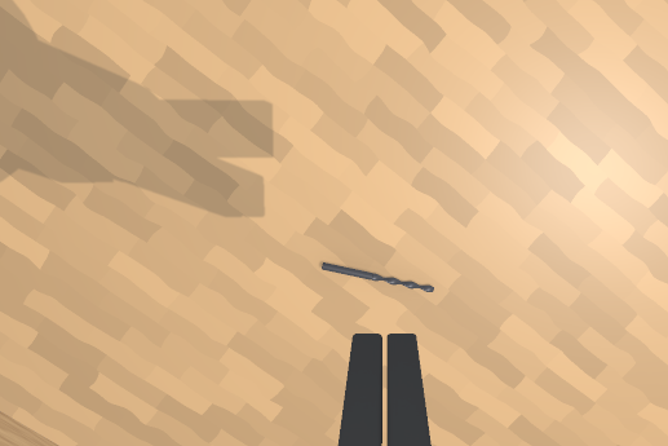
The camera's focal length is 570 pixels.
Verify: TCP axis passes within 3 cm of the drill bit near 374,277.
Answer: Yes.
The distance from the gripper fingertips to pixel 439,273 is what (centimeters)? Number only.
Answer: 11.1
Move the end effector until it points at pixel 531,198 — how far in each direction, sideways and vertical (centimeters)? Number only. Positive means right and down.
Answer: [+6.2, -2.2]
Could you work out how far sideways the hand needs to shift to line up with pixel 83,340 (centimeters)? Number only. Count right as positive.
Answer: -13.1
